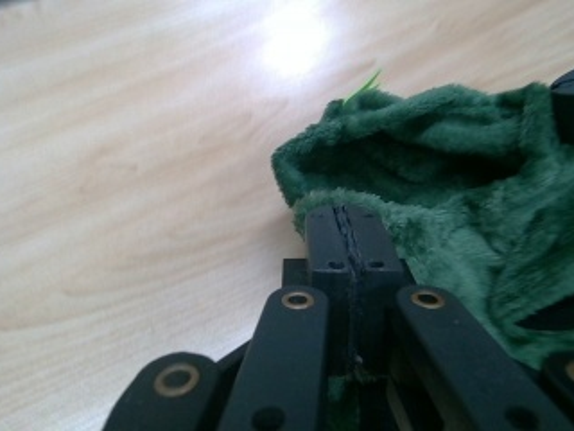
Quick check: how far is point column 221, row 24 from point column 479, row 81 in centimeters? 19.6
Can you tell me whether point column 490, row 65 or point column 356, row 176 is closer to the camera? point column 356, row 176
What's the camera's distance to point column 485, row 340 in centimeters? 5.9
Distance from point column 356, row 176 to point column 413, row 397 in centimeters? 11.7
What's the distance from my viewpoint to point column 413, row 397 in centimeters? 6.9
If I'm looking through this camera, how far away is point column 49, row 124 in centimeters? 24.3
